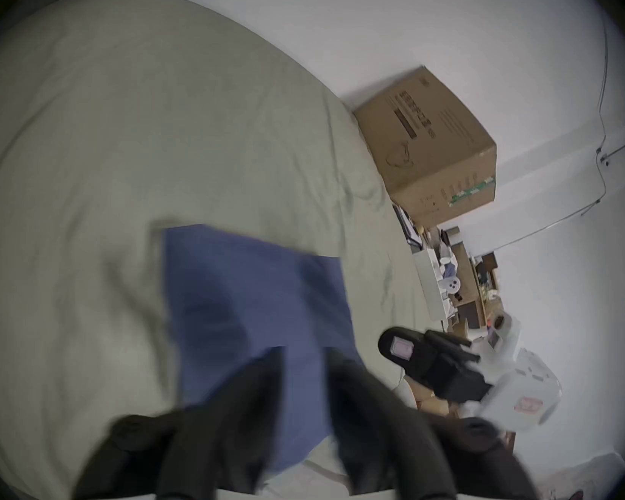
> Verify: the point at (335,310) has smaller depth from the camera than the point at (270,90).
yes
> Give me the depth of the point at (179,222).
approximately 173 mm
> Does the point at (376,123) or the point at (379,189) sit farther from the camera?
the point at (376,123)
> Measure how far the point at (376,123) and the point at (270,90) are from each other.
approximately 708 mm
> Let me know the depth of the point at (470,243).
approximately 2527 mm
> Determine the distance from the point at (335,310) to the point at (470,243).
approximately 3148 mm
